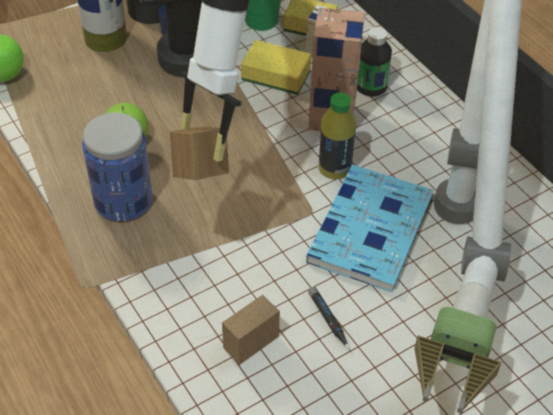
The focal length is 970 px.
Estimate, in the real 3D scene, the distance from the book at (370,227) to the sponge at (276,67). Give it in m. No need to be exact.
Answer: Approximately 0.4 m.
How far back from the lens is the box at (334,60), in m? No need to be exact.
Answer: 1.5 m.
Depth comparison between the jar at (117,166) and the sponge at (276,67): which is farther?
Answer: The sponge, it's more distant.
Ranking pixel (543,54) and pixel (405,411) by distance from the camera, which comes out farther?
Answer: Pixel (543,54), it's more distant.
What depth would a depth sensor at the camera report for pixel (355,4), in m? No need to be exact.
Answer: Estimated at 1.8 m.
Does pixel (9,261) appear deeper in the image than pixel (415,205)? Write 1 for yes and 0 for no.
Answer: 1
